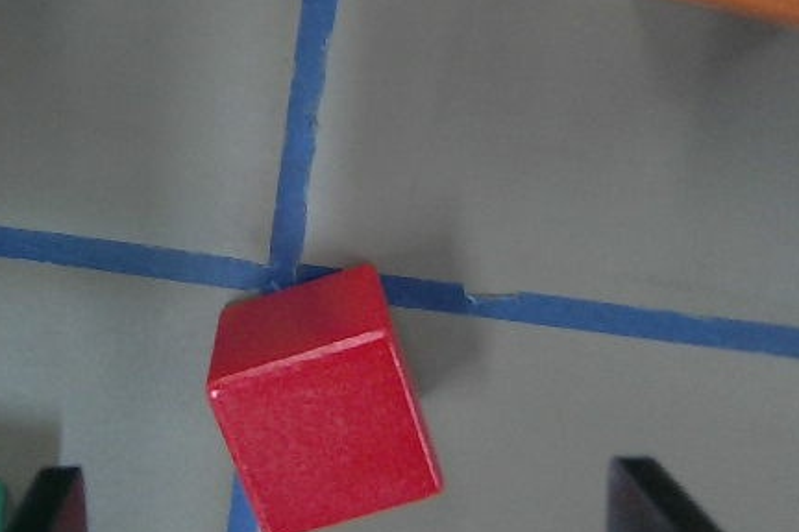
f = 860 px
the red block est. width - 49 mm
the red block observed depth - 215 mm
